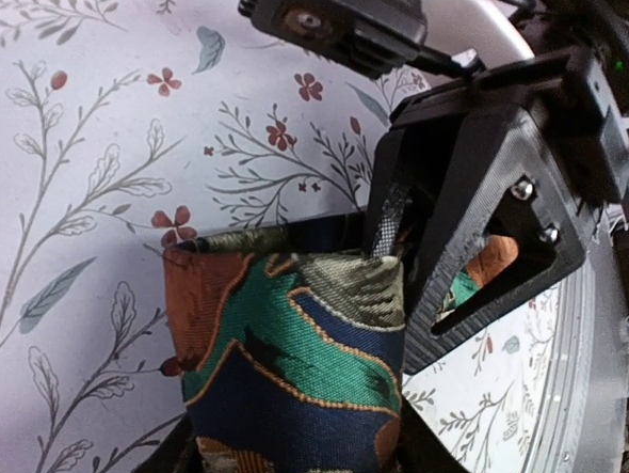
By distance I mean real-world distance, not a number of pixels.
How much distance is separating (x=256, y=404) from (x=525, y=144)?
0.092 metres

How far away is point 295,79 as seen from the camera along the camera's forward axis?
15.4 centimetres

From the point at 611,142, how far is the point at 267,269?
103 millimetres

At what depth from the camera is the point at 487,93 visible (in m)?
0.101

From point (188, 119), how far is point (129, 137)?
2.3 centimetres

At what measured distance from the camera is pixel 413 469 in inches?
2.51

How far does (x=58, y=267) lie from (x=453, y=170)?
11.5 cm

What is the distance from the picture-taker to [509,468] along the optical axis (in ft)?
0.603

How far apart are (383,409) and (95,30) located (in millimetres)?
149

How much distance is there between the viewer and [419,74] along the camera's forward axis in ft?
0.750

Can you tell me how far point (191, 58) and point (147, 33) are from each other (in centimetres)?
2.1

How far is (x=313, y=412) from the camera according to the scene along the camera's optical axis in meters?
0.063

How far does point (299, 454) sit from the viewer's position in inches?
2.42

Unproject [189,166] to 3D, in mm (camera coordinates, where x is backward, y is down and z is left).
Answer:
(-114, -23, 42)

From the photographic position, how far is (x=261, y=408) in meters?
0.064

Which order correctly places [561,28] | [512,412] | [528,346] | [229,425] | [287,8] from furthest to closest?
[528,346] → [512,412] → [561,28] → [287,8] → [229,425]

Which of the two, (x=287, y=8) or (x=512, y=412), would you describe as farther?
(x=512, y=412)

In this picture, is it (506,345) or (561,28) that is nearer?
(561,28)

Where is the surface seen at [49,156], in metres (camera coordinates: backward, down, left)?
(-0.086, -0.023, 0.079)

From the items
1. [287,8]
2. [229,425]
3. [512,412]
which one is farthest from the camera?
[512,412]

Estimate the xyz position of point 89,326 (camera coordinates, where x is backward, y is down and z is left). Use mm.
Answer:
(-84, 25, 61)

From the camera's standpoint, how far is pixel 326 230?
136mm

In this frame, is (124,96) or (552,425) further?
(552,425)
